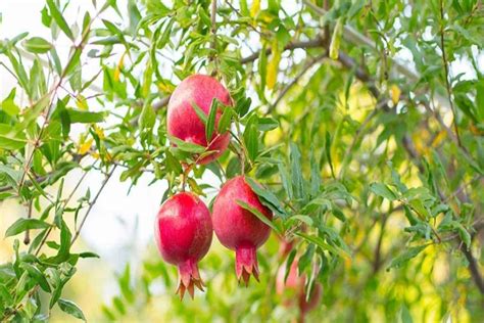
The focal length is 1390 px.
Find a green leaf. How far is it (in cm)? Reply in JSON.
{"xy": [296, 171], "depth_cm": 151.7}
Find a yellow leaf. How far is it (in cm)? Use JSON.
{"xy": [273, 65], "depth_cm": 180.6}
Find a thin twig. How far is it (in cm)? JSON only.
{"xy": [92, 204], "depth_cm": 158.7}
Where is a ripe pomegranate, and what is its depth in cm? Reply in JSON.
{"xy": [184, 237], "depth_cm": 139.3}
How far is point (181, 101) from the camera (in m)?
1.40
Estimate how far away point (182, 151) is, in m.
1.39
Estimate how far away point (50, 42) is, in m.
1.50
